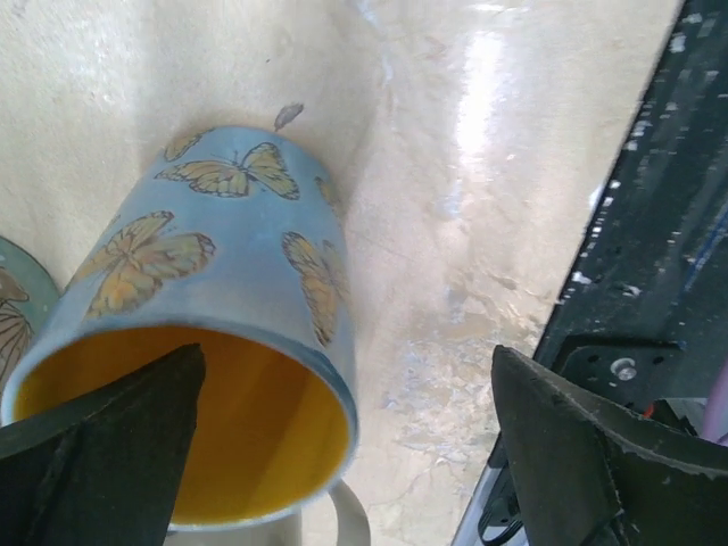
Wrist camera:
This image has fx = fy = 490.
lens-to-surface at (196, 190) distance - 14.5 centimetres
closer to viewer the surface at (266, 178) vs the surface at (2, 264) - the surface at (266, 178)
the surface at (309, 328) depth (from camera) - 11.6 centimetres
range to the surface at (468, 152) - 20.3 centimetres
